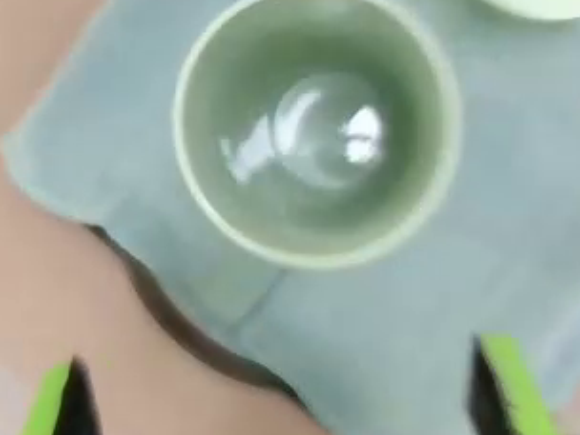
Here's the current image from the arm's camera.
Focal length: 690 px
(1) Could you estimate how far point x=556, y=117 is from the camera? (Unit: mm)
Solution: ~355 millimetres.
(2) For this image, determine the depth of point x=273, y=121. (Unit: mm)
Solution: ~363 millimetres.
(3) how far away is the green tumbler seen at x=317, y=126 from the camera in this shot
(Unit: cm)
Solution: ~36.2 centimetres.
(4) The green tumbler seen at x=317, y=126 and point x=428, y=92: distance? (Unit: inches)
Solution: ~5.3 inches.
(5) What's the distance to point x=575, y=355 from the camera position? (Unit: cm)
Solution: ~37.5 centimetres.
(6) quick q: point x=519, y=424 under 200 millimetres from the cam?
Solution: Yes.
